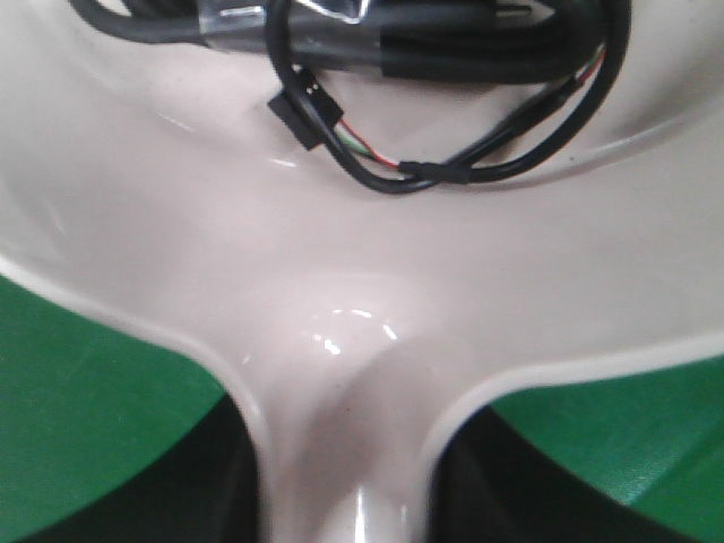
### Tell which is farther away: point column 184, row 333 or point column 199, row 105.
point column 199, row 105

### i need the depth for the small black connector near column 301, row 120
[inches]
4.8 in

### what is distance of point column 41, row 291 to the camera
[inches]
3.7 in

### Can you tell me which is farther away, point column 275, row 456 or point column 373, row 111?
point column 373, row 111

### Any idea how far point column 37, row 370 is from the small black connector near column 301, row 120 (inches)?
6.1 in

### In this picture, how far from the camera is point column 576, row 408 (inches)?
6.9 in

### i need the depth for point column 37, row 370
[inches]
8.2 in

### how far between point column 184, row 333 and point column 373, row 111
[inches]
2.5 in

